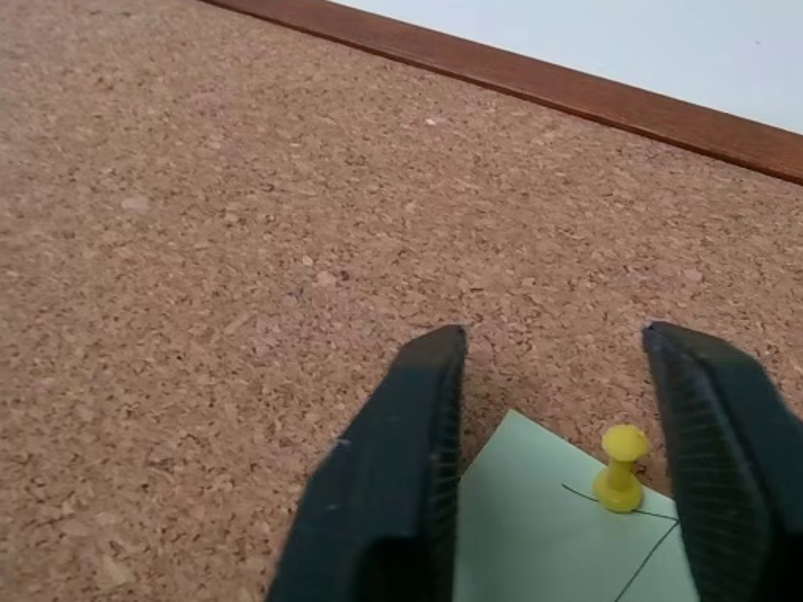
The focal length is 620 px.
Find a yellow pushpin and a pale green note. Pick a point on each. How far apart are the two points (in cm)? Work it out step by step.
Yellow pushpin: at (621, 464), depth ≈ 9.2 cm
Pale green note: at (540, 572), depth ≈ 9.0 cm
Offset across the image ≈ 2.0 cm
Depth offset = 9.2 − 9.0 = 0.2 cm
Total distance = √(offset across the image² + depth offset²) = √(2.0² + 0.2²) = 2.0 cm
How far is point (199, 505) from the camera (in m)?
0.096
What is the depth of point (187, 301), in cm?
12.2
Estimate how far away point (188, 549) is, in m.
0.092
